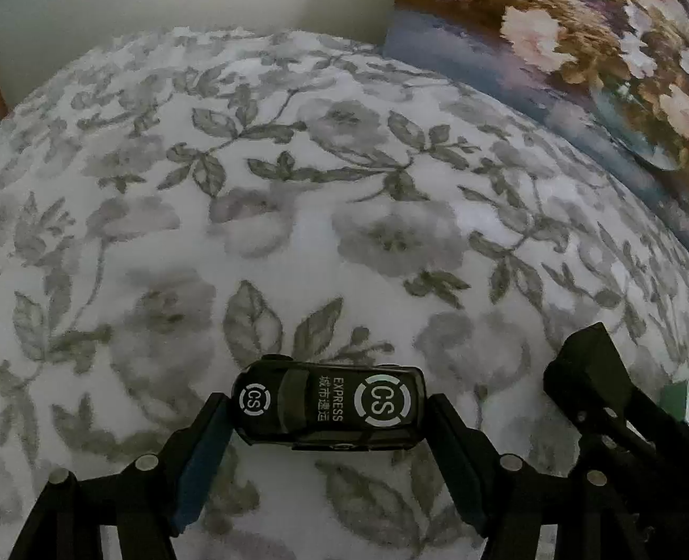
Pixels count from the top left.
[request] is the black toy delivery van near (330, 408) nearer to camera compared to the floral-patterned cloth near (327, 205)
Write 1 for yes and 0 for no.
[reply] 1
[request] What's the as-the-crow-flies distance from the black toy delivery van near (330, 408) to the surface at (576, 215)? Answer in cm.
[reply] 25.6 cm.
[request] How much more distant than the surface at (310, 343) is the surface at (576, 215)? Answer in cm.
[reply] 7.7 cm.
